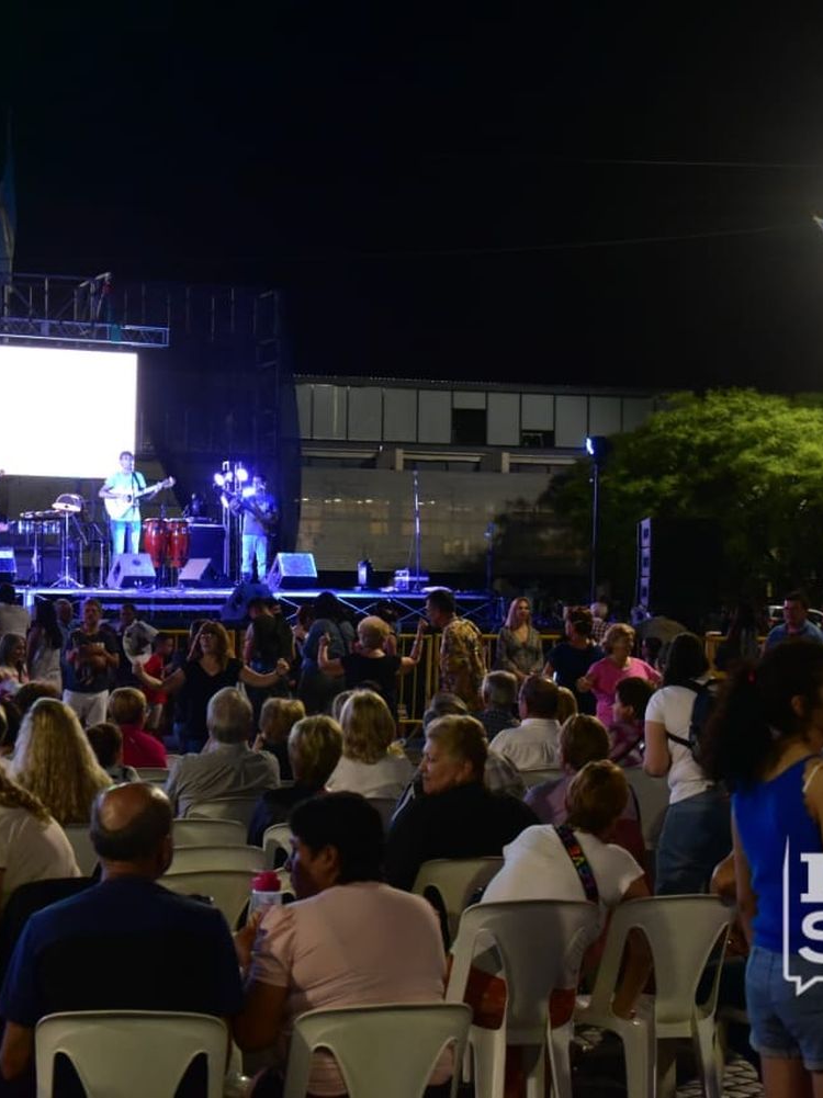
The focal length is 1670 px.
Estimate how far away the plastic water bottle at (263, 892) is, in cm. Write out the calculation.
Edges: (264, 870), (257, 920)
True span ≈ 16.2 cm
Apparent span = √((264 - 257)² + (920 - 870)²) = 50 px
Distance = focal length · true span / apparent span = 1670 · 16.2 / 50 = 541.1 cm
